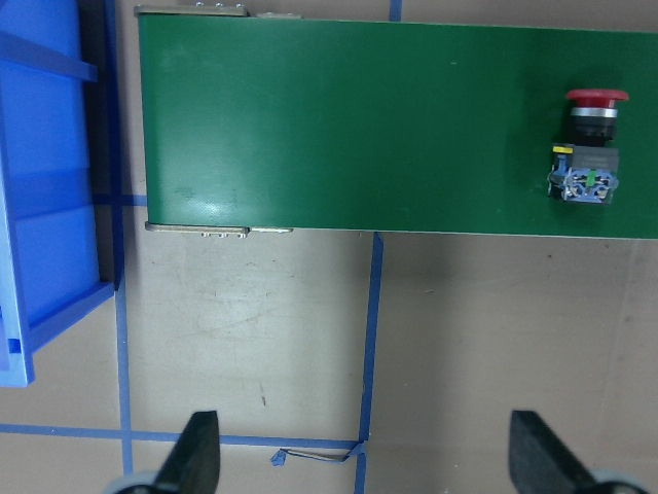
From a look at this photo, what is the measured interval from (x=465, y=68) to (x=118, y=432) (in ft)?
1.524

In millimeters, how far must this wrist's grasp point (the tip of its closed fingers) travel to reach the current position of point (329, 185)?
227

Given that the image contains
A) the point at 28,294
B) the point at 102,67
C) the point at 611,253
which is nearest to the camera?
the point at 28,294

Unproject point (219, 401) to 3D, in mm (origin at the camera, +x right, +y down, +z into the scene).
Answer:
(-112, 152, 474)

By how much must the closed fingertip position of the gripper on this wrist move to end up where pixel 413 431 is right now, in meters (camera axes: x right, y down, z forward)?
(0.070, 0.127, 0.321)

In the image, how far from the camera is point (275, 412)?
477mm

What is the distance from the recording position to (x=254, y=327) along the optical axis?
0.458 m

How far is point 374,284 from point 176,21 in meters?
0.270

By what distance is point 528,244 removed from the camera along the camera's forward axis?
44.2 centimetres

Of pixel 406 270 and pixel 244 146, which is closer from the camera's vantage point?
pixel 244 146

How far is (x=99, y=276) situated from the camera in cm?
44.6

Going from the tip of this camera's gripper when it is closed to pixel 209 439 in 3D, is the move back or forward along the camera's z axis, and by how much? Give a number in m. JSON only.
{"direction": "back", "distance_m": 0.027}

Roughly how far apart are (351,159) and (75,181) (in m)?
0.232

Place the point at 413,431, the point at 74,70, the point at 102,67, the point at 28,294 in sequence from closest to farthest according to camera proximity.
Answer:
the point at 28,294 < the point at 74,70 < the point at 102,67 < the point at 413,431

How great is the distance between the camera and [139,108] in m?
0.415

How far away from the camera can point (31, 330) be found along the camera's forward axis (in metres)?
0.324

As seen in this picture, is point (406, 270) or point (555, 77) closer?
point (555, 77)

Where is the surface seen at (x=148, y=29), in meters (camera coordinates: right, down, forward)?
(-0.129, -0.155, 0.336)

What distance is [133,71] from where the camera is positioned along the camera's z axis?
16.08 inches

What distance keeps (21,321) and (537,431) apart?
1.036 feet

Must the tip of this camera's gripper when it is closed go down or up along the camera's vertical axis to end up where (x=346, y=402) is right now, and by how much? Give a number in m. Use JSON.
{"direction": "down", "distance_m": 0.096}

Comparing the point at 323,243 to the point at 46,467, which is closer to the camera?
the point at 323,243

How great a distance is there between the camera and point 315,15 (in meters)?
0.400

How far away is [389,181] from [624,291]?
10.54 inches

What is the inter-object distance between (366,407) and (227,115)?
0.305 m

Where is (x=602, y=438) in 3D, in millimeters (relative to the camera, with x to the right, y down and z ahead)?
(276, 194, 484)

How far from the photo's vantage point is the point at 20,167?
319 mm
